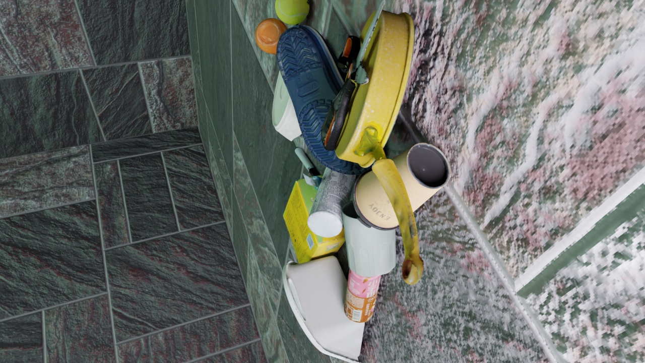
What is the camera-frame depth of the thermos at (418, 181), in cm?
61.4
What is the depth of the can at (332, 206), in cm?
79.6
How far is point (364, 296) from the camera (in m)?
0.829
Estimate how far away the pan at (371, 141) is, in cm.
54.4
